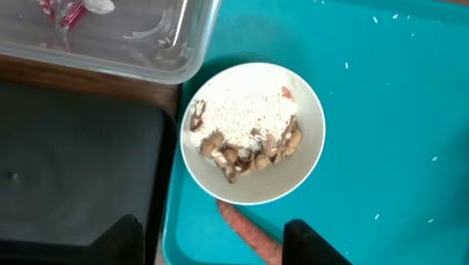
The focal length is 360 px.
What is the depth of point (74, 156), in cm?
31.7
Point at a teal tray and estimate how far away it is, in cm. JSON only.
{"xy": [426, 70], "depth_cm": 35.1}
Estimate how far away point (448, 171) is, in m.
0.382
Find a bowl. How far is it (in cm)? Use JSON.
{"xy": [261, 186], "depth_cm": 31.7}
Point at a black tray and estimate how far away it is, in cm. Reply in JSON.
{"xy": [8, 166], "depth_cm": 31.0}
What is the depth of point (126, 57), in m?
0.303
